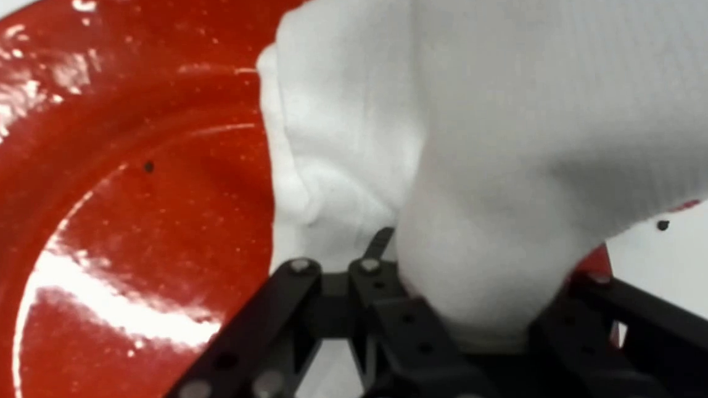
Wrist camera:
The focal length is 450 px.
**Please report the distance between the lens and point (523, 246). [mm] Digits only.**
100

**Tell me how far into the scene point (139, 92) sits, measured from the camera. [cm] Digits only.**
15.5

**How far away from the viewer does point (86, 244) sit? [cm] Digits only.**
15.4

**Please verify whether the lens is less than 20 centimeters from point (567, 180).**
Yes.

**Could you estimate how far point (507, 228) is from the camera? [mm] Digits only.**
100

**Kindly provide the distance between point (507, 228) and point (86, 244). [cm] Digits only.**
13.7

